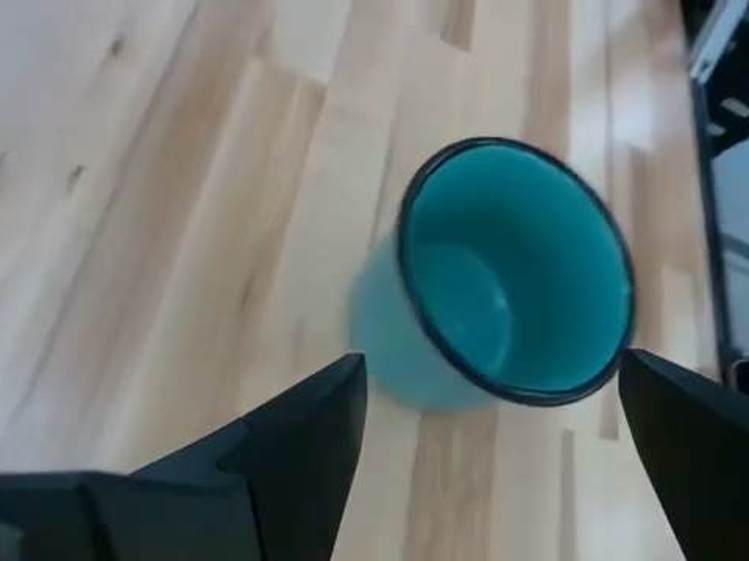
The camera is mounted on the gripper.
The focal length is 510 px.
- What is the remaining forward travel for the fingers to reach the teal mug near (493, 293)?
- 181 mm
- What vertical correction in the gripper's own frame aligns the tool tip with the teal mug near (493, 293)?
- down 50 mm
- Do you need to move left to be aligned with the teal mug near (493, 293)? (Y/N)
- N
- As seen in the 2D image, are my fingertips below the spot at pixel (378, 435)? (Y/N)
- N
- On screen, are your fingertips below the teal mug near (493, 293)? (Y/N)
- Y
